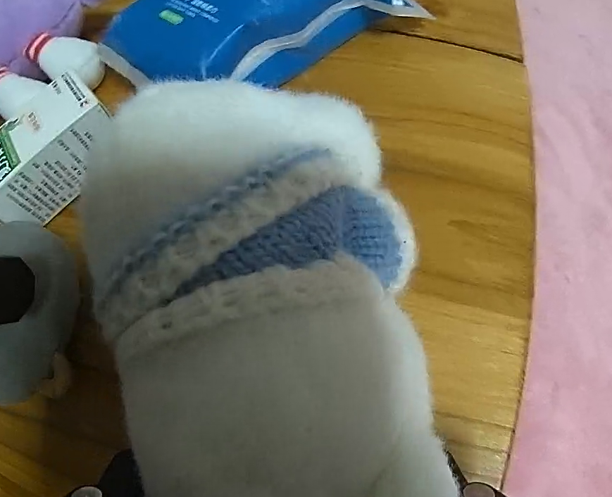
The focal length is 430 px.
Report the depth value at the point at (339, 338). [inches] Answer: around 2.6 inches
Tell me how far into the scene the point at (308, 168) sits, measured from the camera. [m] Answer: around 0.073 meters
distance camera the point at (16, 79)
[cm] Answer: around 16.7 centimeters
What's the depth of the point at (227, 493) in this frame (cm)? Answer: around 6.4 centimeters
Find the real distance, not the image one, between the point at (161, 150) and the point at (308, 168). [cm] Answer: around 2.6 centimeters
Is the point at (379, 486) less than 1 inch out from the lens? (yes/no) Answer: no
